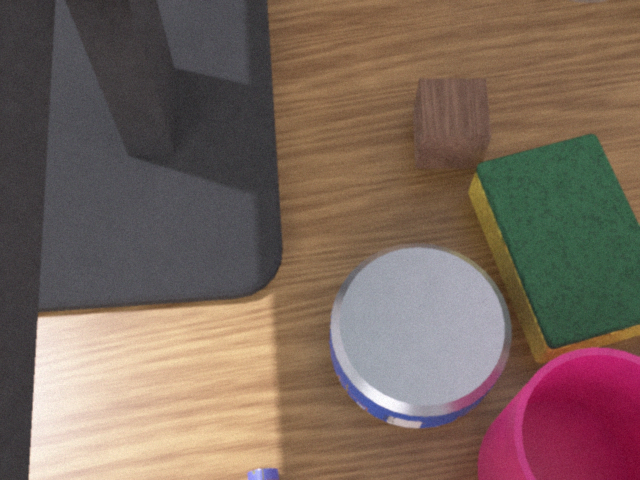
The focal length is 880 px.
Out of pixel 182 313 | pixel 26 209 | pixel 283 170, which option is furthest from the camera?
pixel 283 170

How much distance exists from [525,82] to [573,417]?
0.19 m

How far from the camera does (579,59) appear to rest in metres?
0.51

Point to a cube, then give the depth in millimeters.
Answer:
(451, 123), 453 millimeters

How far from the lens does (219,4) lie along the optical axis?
0.51m

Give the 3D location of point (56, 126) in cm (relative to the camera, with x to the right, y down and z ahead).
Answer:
(-14.4, -6.2, 48.1)

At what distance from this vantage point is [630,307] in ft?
1.37

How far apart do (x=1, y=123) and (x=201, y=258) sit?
0.624 ft

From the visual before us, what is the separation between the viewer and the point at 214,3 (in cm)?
51.4

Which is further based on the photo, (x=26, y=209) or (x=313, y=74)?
(x=313, y=74)

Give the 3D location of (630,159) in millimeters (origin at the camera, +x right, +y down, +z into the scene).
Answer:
(171, -44, 485)

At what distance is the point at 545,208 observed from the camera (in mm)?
438

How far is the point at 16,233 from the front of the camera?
277 millimetres

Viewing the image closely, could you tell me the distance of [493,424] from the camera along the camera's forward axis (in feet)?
1.34

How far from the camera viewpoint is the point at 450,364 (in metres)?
0.40

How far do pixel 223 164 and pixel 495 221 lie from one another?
0.479 feet

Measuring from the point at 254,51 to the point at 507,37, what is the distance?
14.8cm

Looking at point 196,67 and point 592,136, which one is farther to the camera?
point 196,67
